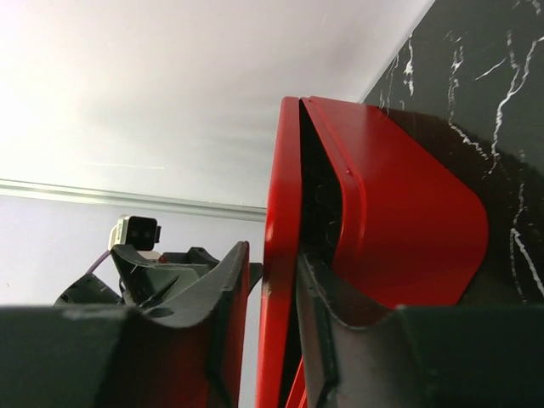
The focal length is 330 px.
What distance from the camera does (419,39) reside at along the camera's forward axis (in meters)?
0.21

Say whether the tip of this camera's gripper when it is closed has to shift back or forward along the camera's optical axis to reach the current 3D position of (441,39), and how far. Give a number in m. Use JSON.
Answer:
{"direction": "forward", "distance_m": 0.031}

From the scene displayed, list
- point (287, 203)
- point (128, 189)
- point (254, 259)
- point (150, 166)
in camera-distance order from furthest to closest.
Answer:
1. point (254, 259)
2. point (128, 189)
3. point (150, 166)
4. point (287, 203)

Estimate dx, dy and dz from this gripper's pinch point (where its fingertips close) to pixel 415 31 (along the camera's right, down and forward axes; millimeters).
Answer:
(92, -132, 63)

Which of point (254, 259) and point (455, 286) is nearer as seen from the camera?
point (455, 286)

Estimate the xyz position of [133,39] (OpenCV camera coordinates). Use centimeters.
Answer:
(-12.4, -14.7, 28.9)

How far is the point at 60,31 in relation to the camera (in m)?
0.29

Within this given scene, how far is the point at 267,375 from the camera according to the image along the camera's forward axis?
148 millimetres

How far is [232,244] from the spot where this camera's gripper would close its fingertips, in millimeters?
674

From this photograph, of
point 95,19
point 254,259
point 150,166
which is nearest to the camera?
point 95,19

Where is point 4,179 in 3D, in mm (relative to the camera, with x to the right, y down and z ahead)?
(-605, -62, 735)

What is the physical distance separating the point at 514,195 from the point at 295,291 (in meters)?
0.09

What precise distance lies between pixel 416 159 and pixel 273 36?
0.575 ft

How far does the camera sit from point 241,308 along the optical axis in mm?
119

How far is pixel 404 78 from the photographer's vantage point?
221 mm

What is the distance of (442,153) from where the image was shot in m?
0.17

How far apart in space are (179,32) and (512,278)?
287 mm

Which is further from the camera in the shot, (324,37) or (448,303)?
(324,37)

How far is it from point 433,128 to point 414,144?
0.01 m

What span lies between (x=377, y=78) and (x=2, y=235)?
872mm

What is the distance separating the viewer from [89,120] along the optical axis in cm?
43.8

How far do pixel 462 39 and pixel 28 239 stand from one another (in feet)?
2.95

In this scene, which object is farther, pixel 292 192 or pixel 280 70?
pixel 280 70

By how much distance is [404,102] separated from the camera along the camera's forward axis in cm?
21.6

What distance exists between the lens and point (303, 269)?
11.2cm

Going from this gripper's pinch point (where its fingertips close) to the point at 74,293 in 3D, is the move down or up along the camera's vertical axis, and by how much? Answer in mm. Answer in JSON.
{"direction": "down", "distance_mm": 80}

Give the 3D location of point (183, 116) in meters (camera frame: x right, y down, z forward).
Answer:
(-0.115, -0.113, 0.413)
